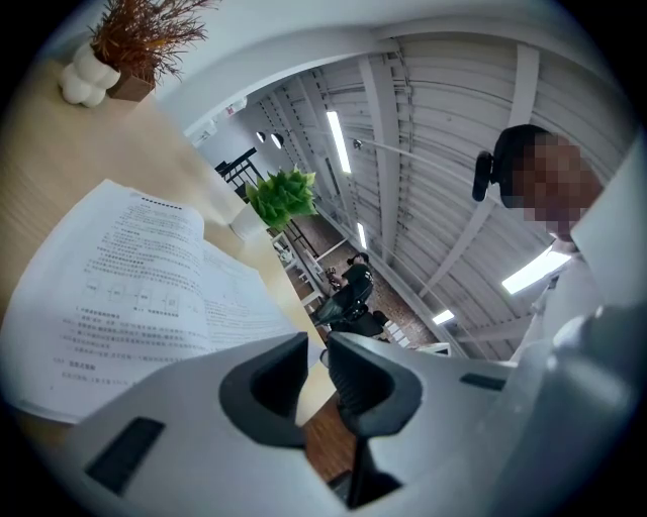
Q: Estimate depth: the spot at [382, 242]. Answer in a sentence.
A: The spot at [382, 242] sits 3.907 metres from the camera.
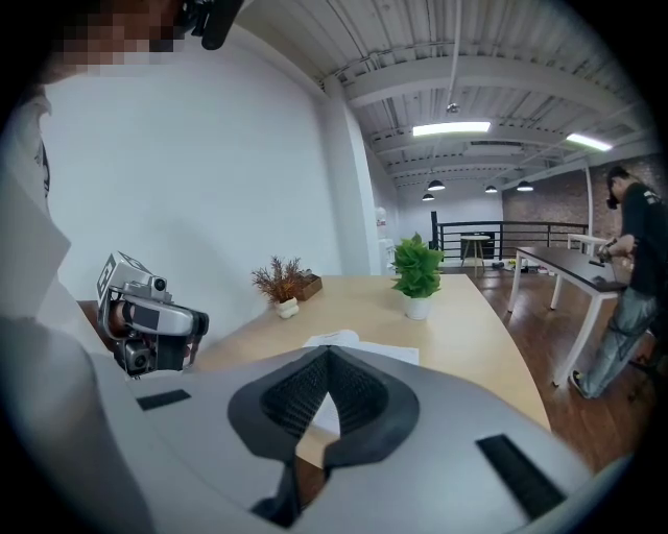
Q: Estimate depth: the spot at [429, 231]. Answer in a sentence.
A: The spot at [429, 231] sits 4.824 metres from the camera.
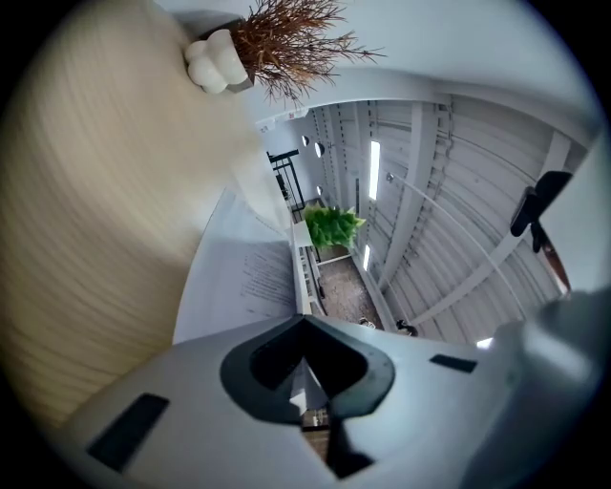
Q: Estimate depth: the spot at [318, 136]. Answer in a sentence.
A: The spot at [318, 136] sits 4.410 metres from the camera.
